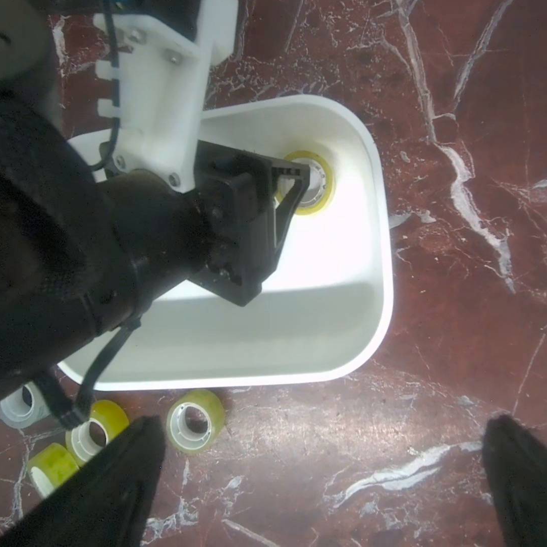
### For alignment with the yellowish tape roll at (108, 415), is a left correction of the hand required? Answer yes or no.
Yes.

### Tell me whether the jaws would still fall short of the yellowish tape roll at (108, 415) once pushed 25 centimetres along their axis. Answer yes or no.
No.

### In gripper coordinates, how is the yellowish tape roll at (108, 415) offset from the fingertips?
18.4 centimetres left, 17.0 centimetres down, 13.5 centimetres forward.

